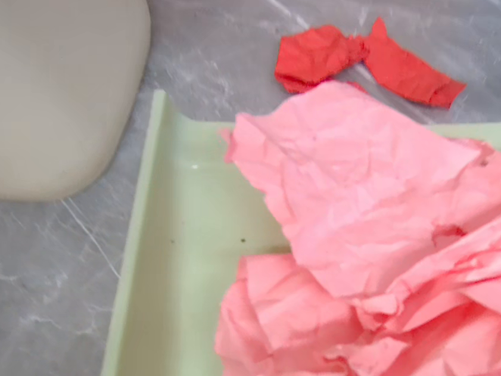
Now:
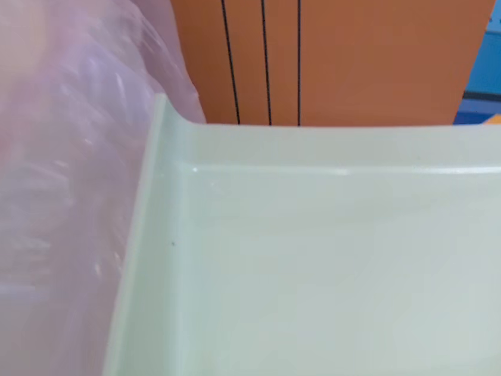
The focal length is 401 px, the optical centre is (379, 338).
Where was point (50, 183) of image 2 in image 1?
out of view
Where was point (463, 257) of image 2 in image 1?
out of view
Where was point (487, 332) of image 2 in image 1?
out of view
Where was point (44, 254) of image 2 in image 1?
out of view
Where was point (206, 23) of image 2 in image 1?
out of view
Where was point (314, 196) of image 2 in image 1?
out of view
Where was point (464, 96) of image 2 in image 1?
out of view
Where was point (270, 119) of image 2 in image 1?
out of view
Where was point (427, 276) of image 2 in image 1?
out of view
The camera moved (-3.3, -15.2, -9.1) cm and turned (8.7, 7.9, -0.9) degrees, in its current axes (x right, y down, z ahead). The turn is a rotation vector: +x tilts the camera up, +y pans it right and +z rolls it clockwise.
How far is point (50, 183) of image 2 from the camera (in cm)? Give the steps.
In image 1: out of view, so can't triangulate
Depth by eye: about 11.9 cm
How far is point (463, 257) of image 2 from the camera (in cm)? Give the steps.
In image 1: out of view, so can't triangulate
Depth by eye: about 12.1 cm
